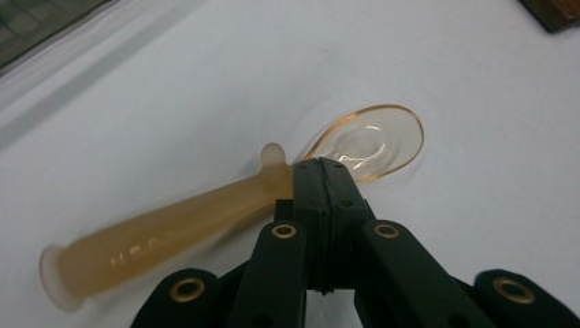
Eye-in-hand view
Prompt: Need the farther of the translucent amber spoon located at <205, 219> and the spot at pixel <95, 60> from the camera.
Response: spot at pixel <95, 60>

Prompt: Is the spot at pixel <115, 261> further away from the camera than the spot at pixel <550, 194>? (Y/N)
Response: N

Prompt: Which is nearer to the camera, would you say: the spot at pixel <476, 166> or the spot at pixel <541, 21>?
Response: spot at pixel <476, 166>

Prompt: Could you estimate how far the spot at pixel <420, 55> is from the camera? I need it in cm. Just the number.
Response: 14.2

